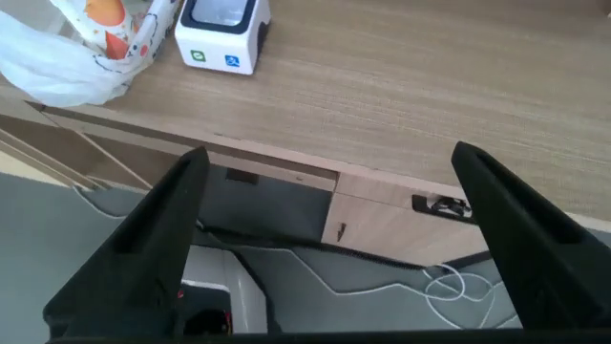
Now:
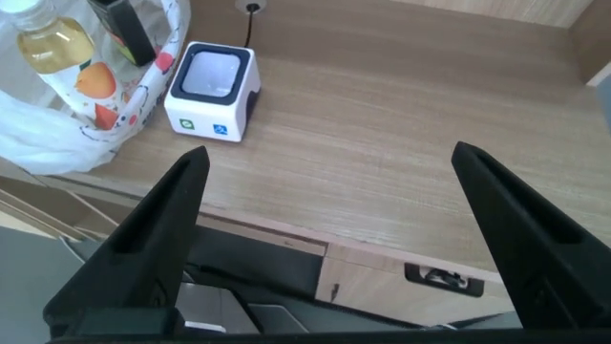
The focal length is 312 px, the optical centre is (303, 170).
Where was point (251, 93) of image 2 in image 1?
[262, 24]
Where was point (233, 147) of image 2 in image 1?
[245, 80]
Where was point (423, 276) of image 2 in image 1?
[430, 207]
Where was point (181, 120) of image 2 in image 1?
[193, 52]
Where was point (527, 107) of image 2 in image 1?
[544, 40]
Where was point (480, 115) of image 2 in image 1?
[495, 48]
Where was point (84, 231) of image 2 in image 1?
[96, 180]
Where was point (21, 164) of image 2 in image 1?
[36, 96]
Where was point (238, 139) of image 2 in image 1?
[250, 71]
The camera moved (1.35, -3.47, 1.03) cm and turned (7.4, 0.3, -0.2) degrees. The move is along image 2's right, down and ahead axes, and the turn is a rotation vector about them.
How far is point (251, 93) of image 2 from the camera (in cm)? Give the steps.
Match in image 1: (262, 24)
Lens distortion: small
Corrected for the turn = (262, 24) rotated by (-7.4, -0.3, 0.2) degrees = (263, 70)
Shift in y = 70 - 93 = -23 px
Pixels from centre = 70 - 170 = -100 px
Depth = (focal length * move down - pixels from centre * move ahead) / shift = (312 * (-3.47) - (-100) * 1.03) / (-23) = (-1082.64 - (-103)) / (-23) = -979.64 / (-23) = 42.6 cm
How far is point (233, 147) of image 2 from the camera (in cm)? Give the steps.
Match in image 1: (245, 80)
Lens distortion: small
Corrected for the turn = (245, 80) rotated by (-7.4, -0.3, 0.2) degrees = (245, 122)
Shift in y = 122 - 147 = -25 px
Pixels from centre = 122 - 170 = -48 px
Depth = (focal length * move down - pixels from centre * move ahead) / shift = (312 * (-3.47) - (-48) * 1.03) / (-25) = (-1082.64 - (-49.44)) / (-25) = -1033.2 / (-25) = 41.3 cm
